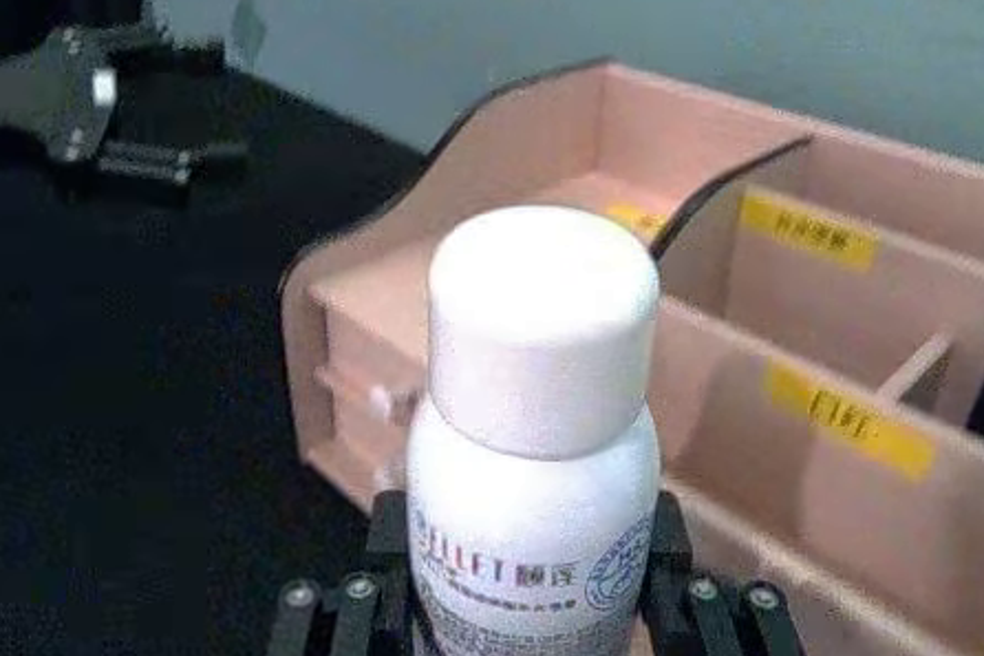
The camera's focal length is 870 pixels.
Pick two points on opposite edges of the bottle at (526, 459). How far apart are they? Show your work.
True size: about 3.8 cm
Edges: (407, 459), (656, 459)
Size in the image = 656 - 407 = 249 px
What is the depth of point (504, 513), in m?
0.121
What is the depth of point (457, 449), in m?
0.124
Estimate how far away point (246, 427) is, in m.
0.386
